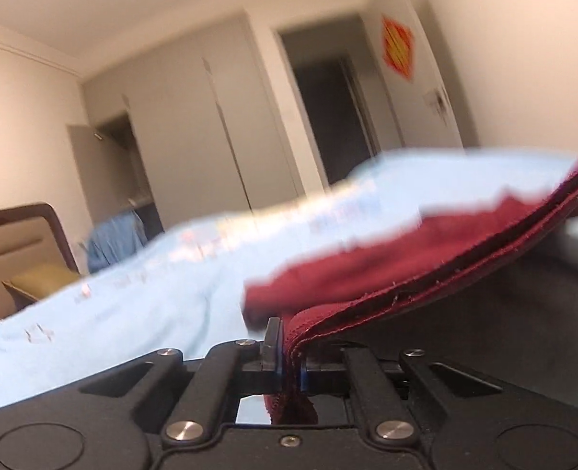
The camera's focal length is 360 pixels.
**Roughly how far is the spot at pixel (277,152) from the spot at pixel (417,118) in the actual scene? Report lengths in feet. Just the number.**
4.2

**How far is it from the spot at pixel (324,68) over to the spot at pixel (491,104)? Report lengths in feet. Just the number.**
9.5

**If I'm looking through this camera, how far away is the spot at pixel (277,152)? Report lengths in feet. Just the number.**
10.4

